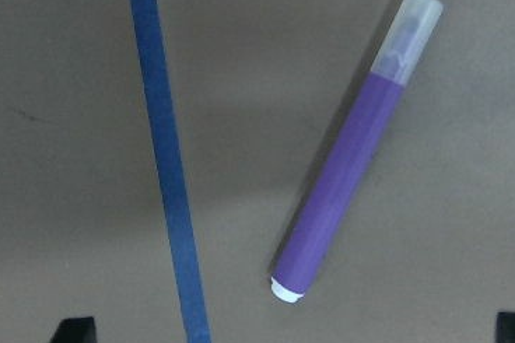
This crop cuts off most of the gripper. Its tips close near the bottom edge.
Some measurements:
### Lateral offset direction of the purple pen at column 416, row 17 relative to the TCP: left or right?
right

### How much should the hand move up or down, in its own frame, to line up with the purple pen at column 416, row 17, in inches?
3.1 inches up

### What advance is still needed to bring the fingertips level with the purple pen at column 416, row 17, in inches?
about 3.0 inches

